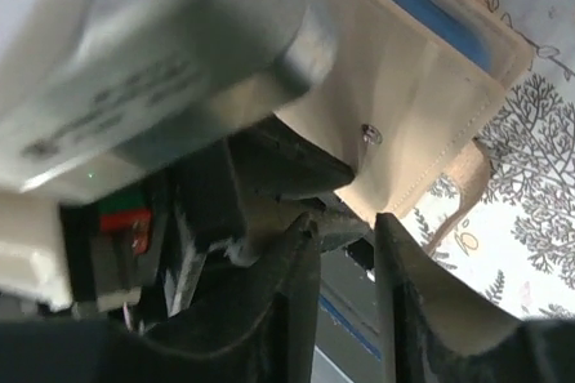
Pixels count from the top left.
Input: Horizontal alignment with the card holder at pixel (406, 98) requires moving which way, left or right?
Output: right
